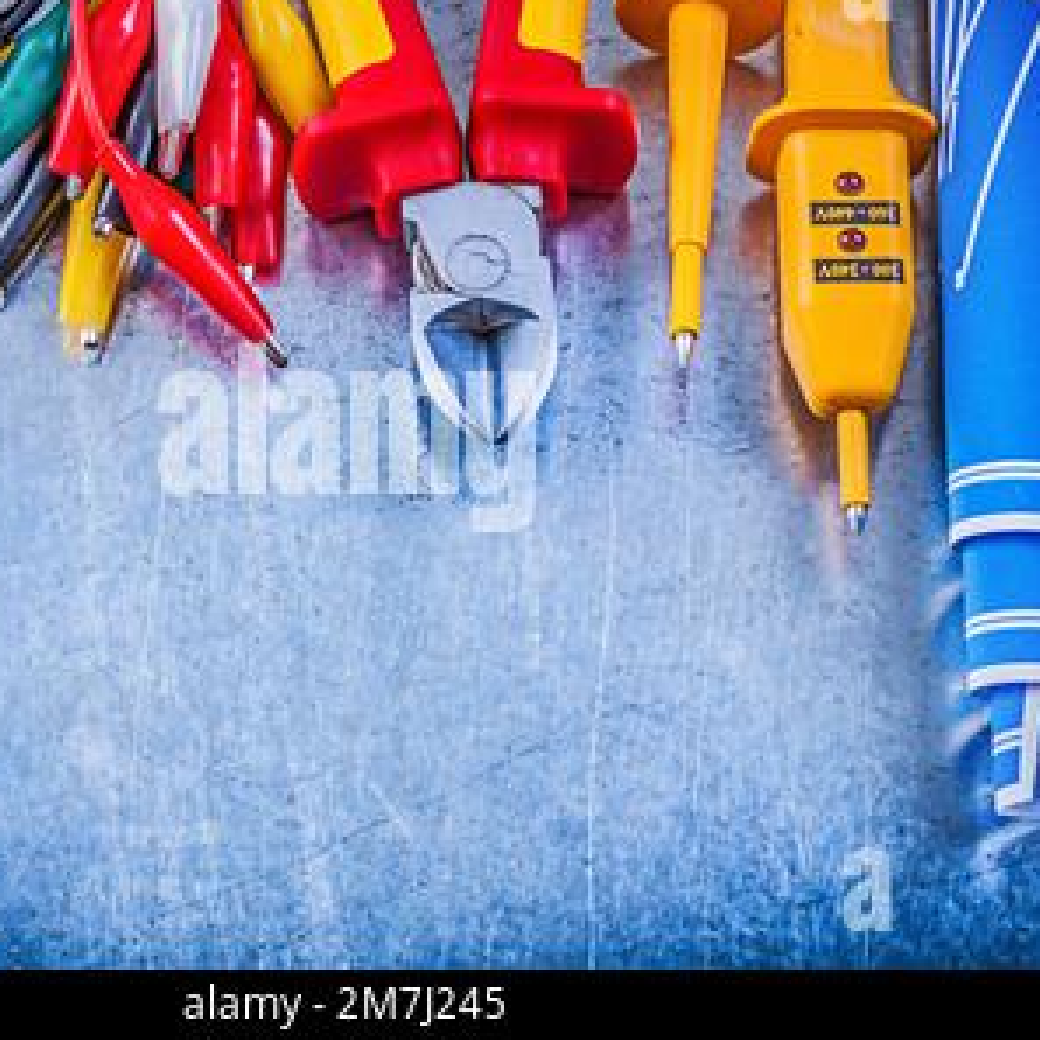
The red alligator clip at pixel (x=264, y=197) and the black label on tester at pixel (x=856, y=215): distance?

Around 9.8 cm.

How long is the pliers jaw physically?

Around 4.2 cm long.

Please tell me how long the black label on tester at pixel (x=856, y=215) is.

It's about 1.4 cm long.

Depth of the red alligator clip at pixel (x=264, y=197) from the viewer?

Maybe 57.0 cm.

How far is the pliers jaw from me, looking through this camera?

I'd estimate 54.9 cm.

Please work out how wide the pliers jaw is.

About 2.3 cm across.

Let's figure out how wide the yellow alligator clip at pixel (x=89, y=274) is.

I'd say 1.0 cm.

